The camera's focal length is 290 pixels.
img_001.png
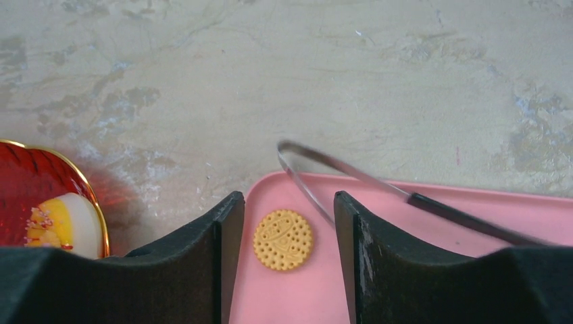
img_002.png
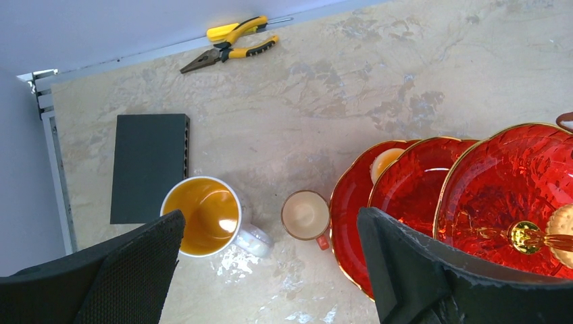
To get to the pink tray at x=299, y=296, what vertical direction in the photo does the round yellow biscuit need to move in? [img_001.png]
down
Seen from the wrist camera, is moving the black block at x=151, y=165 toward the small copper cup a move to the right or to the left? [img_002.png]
right
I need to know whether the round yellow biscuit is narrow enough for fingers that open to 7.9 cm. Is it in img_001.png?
yes
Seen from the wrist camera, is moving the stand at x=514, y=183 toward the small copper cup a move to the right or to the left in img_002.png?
left
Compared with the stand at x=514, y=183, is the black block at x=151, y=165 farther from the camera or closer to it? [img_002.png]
farther
